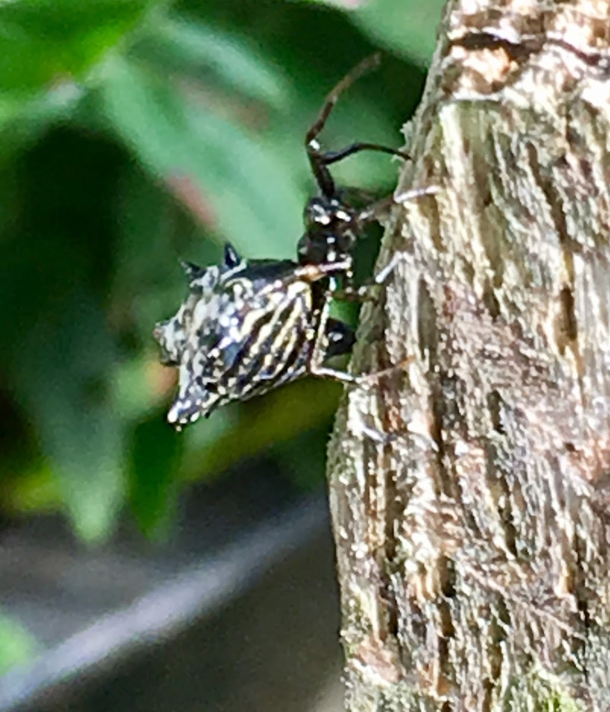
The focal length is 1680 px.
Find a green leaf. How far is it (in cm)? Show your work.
Pixel: (75, 408)
Opposite edges: (53, 299), (98, 538)
Size in the image = √((98 − 53)² + (538 − 299)²) = 243 px
True size ≈ 1.5 cm
Depth = focal length × true size / size in the image = 1680 × 1.5 / 243 = 10.4 cm
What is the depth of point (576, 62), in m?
0.058
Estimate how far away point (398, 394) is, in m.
0.066
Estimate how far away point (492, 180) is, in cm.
6.1
